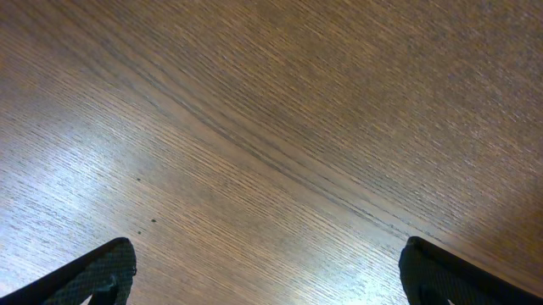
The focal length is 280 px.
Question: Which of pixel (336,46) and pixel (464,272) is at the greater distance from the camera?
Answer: pixel (336,46)

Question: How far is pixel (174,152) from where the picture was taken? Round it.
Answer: 18 cm

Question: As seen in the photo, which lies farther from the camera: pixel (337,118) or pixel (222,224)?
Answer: pixel (222,224)

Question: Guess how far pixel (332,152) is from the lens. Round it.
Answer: 18 cm

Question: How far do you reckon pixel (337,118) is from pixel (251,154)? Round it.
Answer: 6 cm

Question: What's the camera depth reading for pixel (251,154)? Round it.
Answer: 18 cm

